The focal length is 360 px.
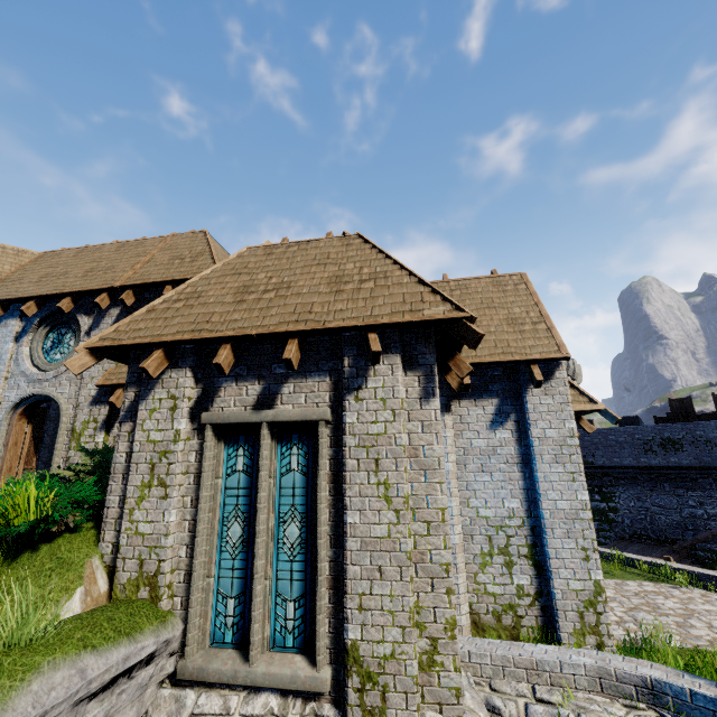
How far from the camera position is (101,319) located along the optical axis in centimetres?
1101

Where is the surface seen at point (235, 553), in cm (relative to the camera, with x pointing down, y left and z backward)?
(323, 202, -591)

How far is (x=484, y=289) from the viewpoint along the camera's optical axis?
1048cm

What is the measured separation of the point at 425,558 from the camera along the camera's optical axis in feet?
17.3

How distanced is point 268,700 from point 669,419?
28103 mm

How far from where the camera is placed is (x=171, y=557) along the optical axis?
5785 millimetres

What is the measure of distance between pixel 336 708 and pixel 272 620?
143 cm

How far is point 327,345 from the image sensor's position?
6.44 meters

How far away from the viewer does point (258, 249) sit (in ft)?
29.8

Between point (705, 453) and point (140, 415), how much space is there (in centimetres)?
2864

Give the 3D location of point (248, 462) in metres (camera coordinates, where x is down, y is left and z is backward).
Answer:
(1.82, 1.93, -6.28)

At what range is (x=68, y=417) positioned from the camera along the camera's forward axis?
409 inches

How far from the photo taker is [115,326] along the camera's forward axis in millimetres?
7137

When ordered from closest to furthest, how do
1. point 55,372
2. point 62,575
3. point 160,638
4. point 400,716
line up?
1. point 400,716
2. point 160,638
3. point 62,575
4. point 55,372

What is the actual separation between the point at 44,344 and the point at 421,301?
12.5 metres

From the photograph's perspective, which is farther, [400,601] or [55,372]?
[55,372]

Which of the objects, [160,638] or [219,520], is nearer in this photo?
[160,638]

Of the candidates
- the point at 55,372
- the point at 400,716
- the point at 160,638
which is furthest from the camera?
the point at 55,372

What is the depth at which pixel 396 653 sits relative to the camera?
16.0 ft

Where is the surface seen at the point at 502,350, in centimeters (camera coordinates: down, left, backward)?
(-20, -341, -849)

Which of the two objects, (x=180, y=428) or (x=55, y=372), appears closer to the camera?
(x=180, y=428)

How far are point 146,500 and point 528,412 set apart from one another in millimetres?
7835

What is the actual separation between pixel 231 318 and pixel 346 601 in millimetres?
5011
